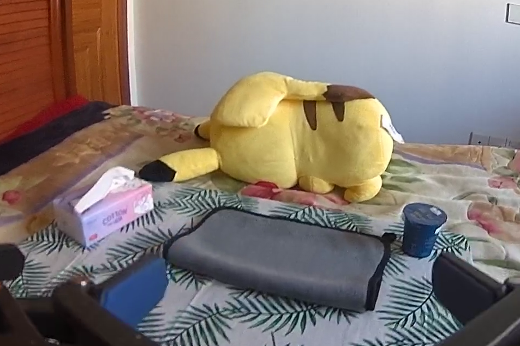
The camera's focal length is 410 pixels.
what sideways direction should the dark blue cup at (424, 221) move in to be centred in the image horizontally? Left.
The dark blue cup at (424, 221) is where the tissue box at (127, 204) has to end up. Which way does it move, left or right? Right.
